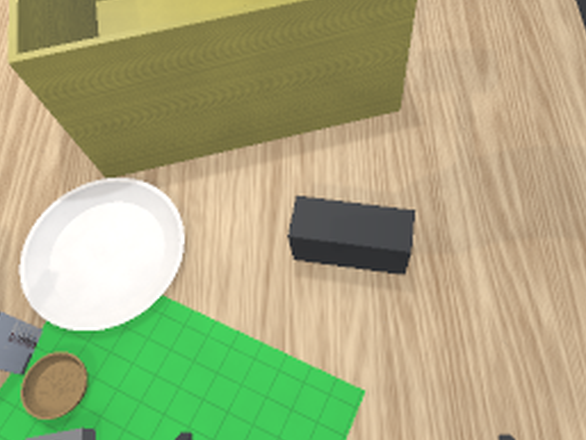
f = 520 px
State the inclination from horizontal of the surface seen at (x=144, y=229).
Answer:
about 1°
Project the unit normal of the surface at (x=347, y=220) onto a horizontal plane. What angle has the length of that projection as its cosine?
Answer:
about 90°
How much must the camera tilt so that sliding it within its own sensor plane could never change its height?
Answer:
about 25°
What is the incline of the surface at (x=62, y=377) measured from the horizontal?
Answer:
about 0°
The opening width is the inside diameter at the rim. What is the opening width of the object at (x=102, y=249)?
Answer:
about 148 mm
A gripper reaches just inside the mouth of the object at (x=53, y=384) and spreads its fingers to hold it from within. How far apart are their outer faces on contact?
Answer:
about 52 mm
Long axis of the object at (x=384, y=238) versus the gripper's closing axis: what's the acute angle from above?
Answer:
about 9°
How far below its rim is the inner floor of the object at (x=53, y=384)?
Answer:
about 11 mm
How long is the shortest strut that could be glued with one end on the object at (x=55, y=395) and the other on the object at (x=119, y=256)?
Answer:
about 20 mm
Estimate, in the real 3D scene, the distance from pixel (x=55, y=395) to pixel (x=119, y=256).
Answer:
about 133 mm
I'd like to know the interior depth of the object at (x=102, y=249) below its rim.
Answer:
about 11 mm
